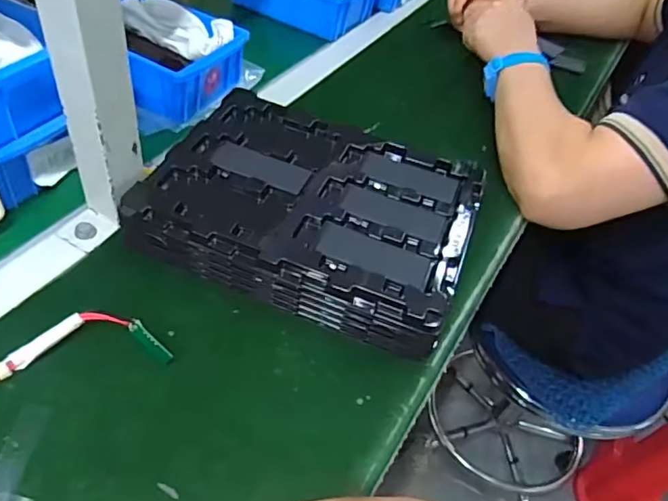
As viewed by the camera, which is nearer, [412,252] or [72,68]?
[72,68]

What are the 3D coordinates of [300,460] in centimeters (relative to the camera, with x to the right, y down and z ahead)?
(-2.4, 14.4, 35.3)

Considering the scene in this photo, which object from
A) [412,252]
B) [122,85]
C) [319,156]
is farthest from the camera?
[319,156]

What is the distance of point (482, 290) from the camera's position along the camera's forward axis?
0.495m

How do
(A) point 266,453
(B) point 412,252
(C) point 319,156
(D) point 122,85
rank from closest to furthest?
(A) point 266,453 < (D) point 122,85 < (B) point 412,252 < (C) point 319,156

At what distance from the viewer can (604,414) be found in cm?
81.3

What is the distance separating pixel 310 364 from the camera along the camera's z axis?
1.338 feet

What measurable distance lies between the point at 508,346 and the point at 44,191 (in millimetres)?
689

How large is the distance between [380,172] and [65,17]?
289 millimetres

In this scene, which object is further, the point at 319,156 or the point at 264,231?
the point at 319,156

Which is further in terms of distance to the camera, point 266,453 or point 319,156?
point 319,156

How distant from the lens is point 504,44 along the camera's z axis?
65.9 cm

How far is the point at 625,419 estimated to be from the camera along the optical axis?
32.35 inches

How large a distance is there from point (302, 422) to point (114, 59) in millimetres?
294

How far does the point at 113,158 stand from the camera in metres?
0.421

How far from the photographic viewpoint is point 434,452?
42.34 inches

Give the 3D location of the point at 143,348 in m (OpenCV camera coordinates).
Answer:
(-0.140, 0.072, 0.373)

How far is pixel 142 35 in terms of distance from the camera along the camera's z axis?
0.639 m

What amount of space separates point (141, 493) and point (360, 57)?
0.622 meters

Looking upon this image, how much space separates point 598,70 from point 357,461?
70.6cm

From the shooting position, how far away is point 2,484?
306 millimetres

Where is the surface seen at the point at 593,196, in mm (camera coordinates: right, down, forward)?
(233, -47, 513)

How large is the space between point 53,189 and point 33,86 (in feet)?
0.328
